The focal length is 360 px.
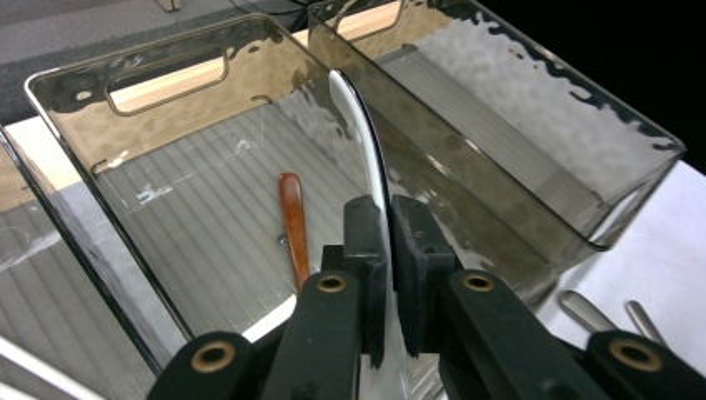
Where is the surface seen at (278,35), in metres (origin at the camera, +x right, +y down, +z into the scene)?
(-0.054, -0.121, 0.265)

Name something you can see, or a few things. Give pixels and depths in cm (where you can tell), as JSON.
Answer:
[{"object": "brown utensil", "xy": [293, 229], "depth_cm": 24.5}, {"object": "white plastic utensil", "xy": [358, 117]}]

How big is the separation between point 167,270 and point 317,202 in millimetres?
108

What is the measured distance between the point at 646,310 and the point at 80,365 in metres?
0.371

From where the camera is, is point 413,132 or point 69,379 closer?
point 69,379

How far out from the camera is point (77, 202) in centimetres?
23.6

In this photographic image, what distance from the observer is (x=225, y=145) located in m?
0.283

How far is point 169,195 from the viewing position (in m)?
0.250

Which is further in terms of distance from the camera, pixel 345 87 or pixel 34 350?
pixel 34 350

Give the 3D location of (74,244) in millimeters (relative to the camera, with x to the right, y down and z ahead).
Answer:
(-117, 18, 150)

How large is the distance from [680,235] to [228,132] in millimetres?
398

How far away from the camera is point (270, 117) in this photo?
1.012 ft

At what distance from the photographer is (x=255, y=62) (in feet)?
0.944

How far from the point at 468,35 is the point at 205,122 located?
0.839ft

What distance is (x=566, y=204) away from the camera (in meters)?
0.312

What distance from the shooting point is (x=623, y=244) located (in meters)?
0.300

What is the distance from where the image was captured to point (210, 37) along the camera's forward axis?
0.825ft

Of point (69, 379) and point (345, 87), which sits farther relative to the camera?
point (69, 379)
